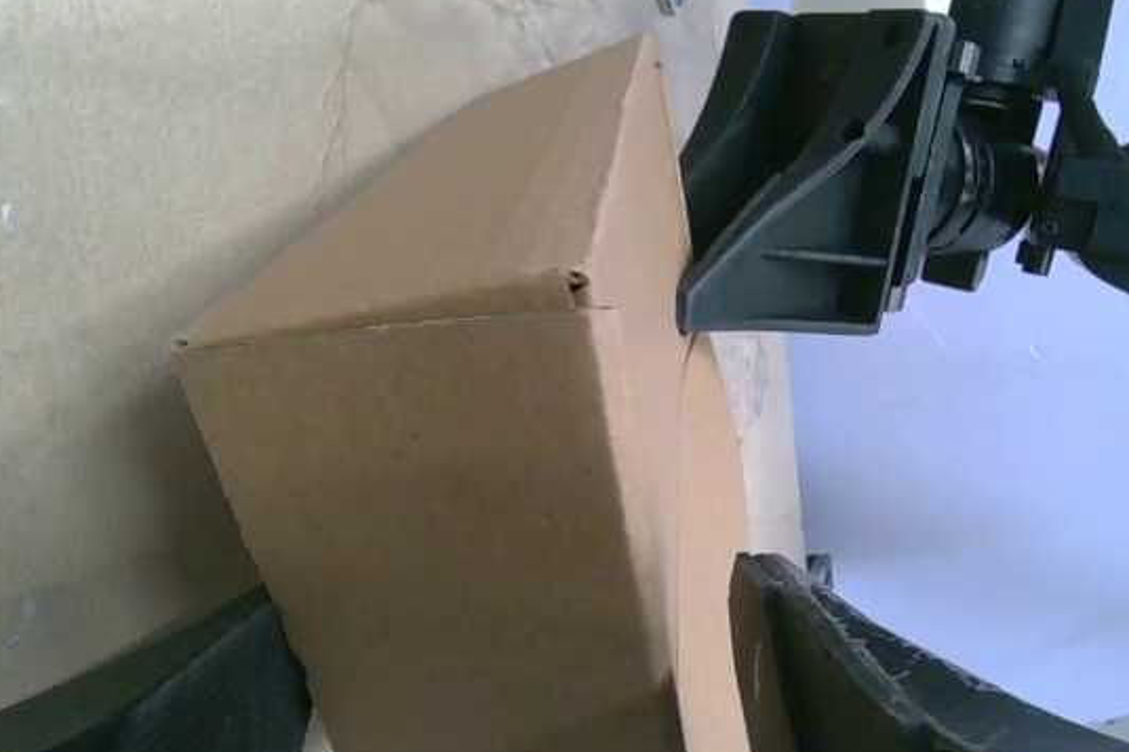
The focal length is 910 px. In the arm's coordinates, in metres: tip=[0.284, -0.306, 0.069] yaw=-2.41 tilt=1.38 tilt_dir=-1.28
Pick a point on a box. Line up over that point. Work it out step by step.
Box: pixel (453, 401)
Where the gripper would land: (255, 579)
Gap right in the picture: about -0.049 m (measured in the arm's xy plane; from this camera angle, the point appears right of the landing spot)
Gap up in the picture: about 0.014 m
Picture right, in the arm's axes = (cos(yaw), sin(yaw)) = (cos(-2.41), sin(-2.41)) = (-0.744, -0.668)
Picture up, in the arm's axes = (-sin(yaw), cos(yaw)) = (0.668, -0.744)
Move = gap right * picture right + gap up * picture up = -0.049 * (-0.744, -0.668) + 0.014 * (0.668, -0.744) = (0.046, 0.022) m
Goal = tip + move = (0.284, -0.306) + (0.046, 0.022) = (0.330, -0.284) m
Length of the move = sqrt(0.046^2 + 0.022^2) = 0.051 m
Already lined up (within 0.02 m)? 0.051 >= 0.02, so no
